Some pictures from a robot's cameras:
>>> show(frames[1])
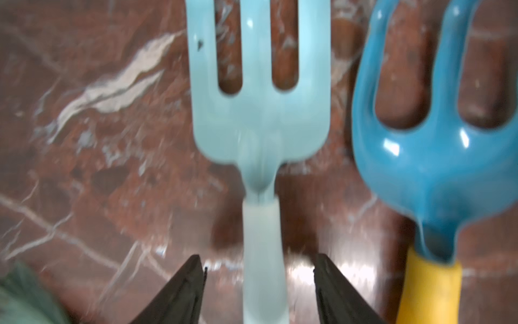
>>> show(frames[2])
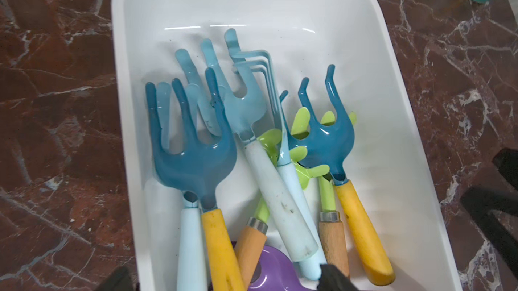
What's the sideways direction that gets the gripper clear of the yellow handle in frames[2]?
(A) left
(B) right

(A) left

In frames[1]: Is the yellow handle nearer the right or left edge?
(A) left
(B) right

(B) right

